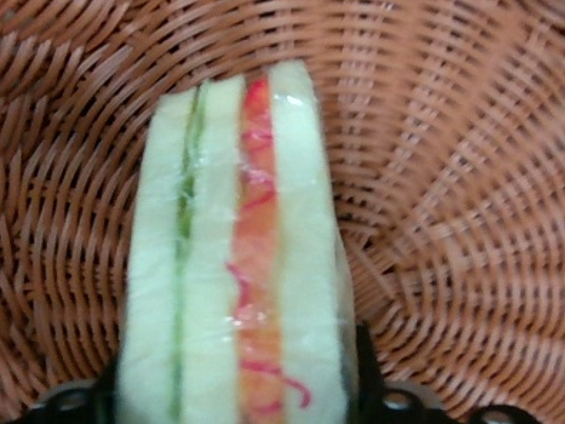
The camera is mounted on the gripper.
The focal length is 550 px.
Operator: How far off is the basket seen at (x=520, y=109) from whoever took this picture?
A: 8.9 cm
B: 17.4 cm
Robot: B
Operator: Can you tell how far the surface at (x=390, y=180) is from the camera?
A: 32.8 cm
B: 59.3 cm
C: 18.1 cm
Robot: C
Operator: Camera-to-sandwich seen at (x=234, y=309) range?
A: 12.1 cm
B: 76.4 cm
C: 22.3 cm
D: 41.3 cm
Robot: A
Operator: how far is it the basket seen at (x=520, y=109) to the sandwich seen at (x=234, y=309)
A: 11.5 cm
B: 6.5 cm
Robot: A
Operator: Which one's further back, the surface at (x=454, y=384) or the surface at (x=290, y=417)?
A: the surface at (x=290, y=417)
B: the surface at (x=454, y=384)
Robot: B
Operator: Are the camera and the surface at (x=131, y=399) separated by more than 7 cm?
A: Yes
B: No
Robot: A
Operator: Is the distance from the camera to the surface at (x=177, y=30) greater than the distance to the surface at (x=214, y=193)?
A: No
B: Yes
Robot: B
